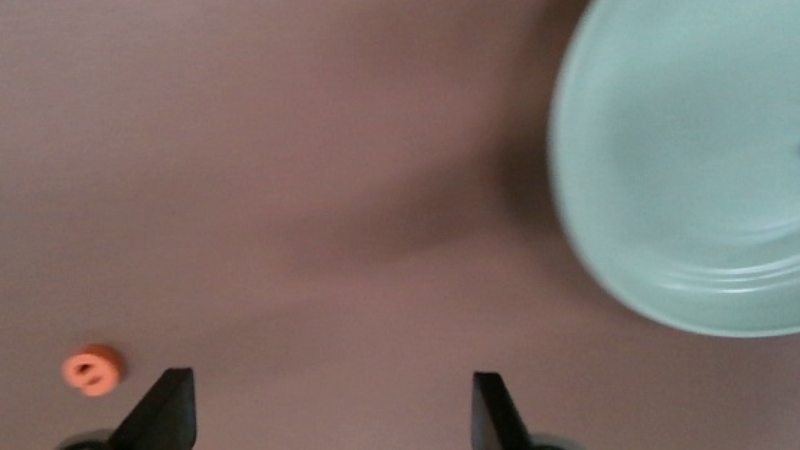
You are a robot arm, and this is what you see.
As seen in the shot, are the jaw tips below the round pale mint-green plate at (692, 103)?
Yes.

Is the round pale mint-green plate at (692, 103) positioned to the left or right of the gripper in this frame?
Right.

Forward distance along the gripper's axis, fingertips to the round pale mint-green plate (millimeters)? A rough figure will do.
About 75 mm.

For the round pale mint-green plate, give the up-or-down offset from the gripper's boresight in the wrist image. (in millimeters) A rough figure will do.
87 mm up.

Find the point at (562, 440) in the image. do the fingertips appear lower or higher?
Higher.

